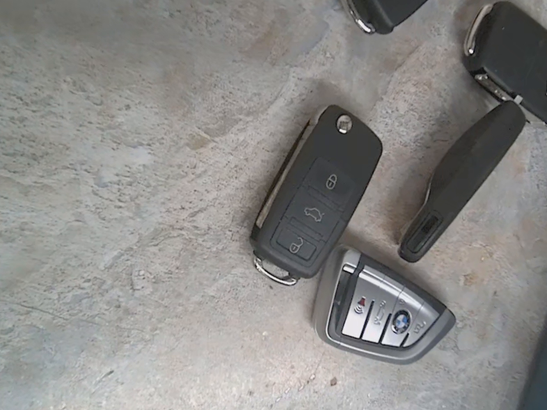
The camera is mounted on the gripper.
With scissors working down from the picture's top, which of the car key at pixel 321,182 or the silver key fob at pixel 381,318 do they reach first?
The car key.
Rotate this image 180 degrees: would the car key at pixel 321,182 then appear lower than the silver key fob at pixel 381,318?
Yes.
